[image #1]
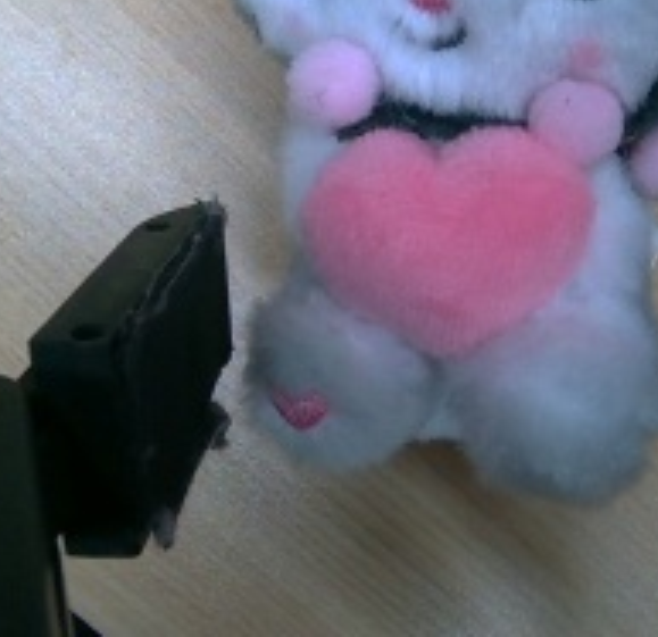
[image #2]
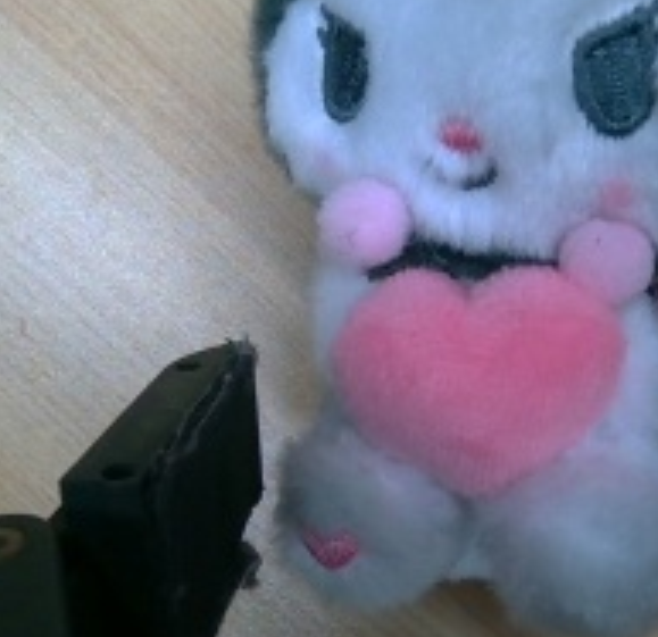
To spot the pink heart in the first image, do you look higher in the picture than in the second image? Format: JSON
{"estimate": "yes"}
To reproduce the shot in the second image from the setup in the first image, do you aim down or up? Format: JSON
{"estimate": "up"}
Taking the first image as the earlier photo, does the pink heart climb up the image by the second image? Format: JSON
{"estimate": "no"}
